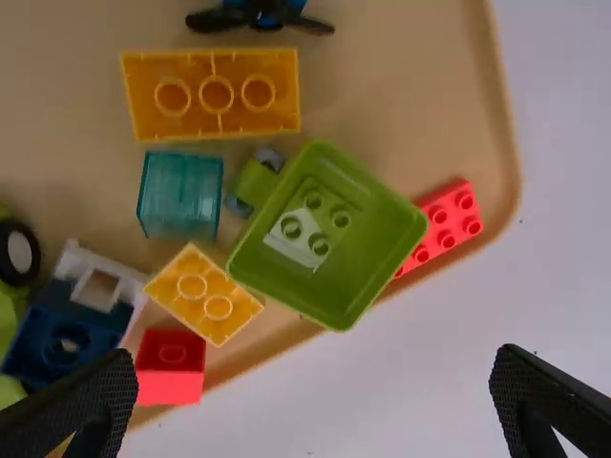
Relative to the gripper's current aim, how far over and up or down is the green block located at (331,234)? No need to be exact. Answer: 7 mm right and 1 mm up.
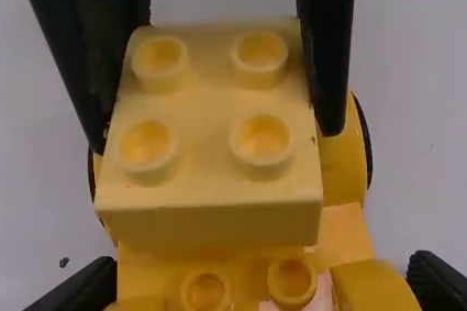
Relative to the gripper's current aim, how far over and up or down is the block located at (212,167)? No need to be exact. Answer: 8 mm left and 39 mm up.
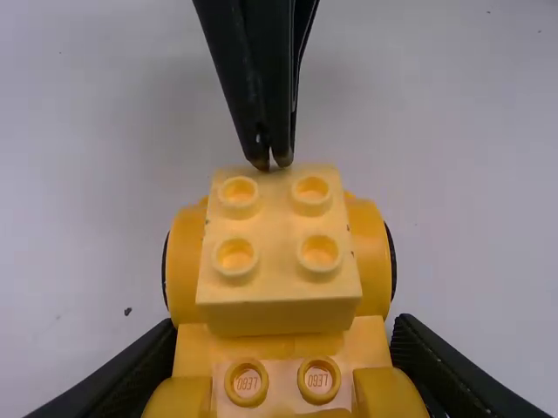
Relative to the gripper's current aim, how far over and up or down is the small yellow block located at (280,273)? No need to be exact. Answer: 2 mm left and 31 mm up.
